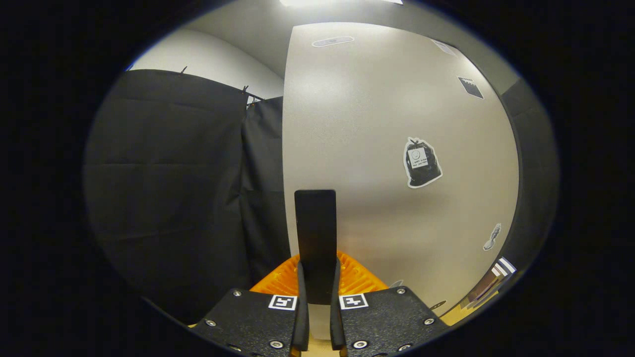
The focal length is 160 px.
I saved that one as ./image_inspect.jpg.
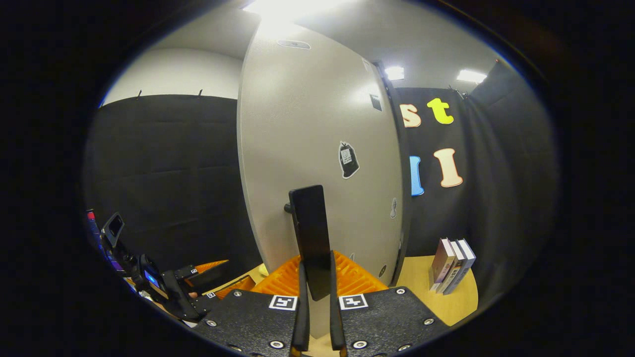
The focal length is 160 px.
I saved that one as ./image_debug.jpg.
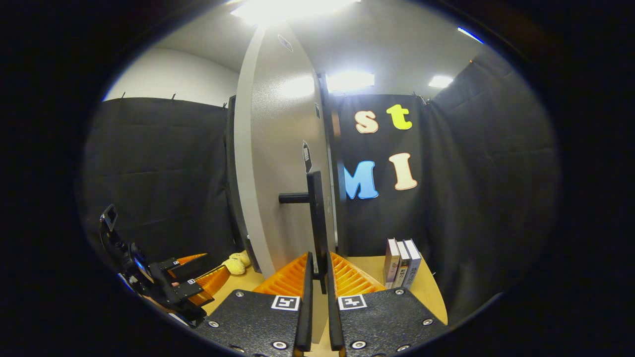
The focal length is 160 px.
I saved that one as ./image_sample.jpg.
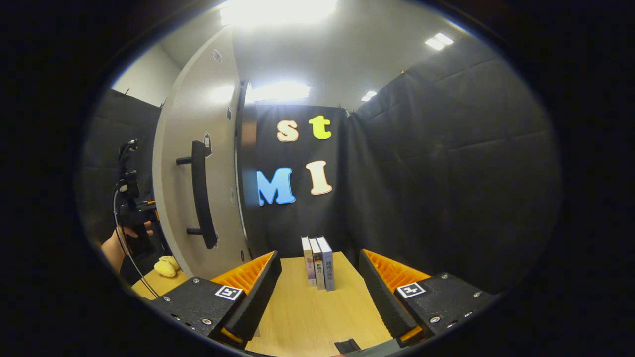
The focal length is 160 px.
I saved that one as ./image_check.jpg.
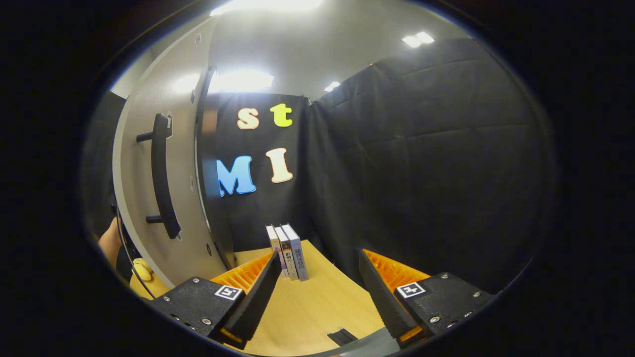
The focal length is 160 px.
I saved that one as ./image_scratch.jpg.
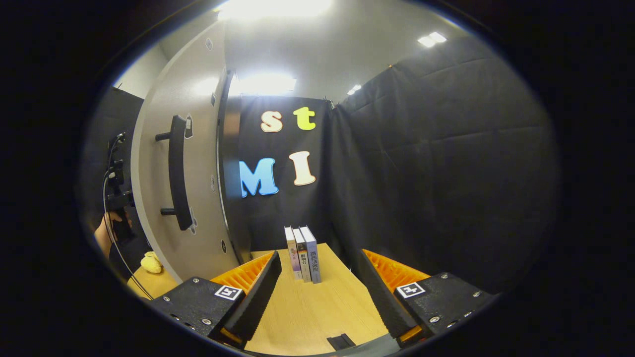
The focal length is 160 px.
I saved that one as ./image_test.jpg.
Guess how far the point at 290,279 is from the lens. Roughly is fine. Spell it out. Fifty-three centimetres.
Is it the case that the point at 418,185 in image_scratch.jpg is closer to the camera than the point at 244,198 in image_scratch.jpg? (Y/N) Y.
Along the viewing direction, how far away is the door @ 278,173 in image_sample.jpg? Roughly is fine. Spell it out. Fourteen centimetres.
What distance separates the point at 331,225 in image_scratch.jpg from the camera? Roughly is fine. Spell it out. One hundred eight centimetres.
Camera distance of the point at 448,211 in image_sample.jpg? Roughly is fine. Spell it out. Seventy-four centimetres.
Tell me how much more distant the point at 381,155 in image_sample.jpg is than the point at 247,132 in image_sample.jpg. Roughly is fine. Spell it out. One hundred centimetres.
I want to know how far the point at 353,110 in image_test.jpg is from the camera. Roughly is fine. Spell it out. One hundred ten centimetres.
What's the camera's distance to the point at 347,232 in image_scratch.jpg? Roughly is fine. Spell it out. One hundred one centimetres.
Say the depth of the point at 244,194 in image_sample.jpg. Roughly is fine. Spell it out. Eleven centimetres.
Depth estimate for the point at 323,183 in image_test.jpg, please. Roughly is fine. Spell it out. One hundred twenty-three centimetres.
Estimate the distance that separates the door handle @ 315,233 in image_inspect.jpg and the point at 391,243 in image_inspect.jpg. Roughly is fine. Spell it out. Nine centimetres.
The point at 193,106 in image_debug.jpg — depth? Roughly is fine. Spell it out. Sixty centimetres.
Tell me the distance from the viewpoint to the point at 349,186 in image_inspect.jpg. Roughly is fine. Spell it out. Fifteen centimetres.
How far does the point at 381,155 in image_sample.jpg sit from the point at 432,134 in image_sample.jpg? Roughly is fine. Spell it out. Forty-eight centimetres.
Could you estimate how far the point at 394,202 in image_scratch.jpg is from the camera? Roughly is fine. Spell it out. Seventy-two centimetres.
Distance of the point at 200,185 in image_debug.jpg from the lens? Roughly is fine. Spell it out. Sixty-seven centimetres.
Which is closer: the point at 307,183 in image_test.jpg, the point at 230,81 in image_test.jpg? The point at 230,81 in image_test.jpg.
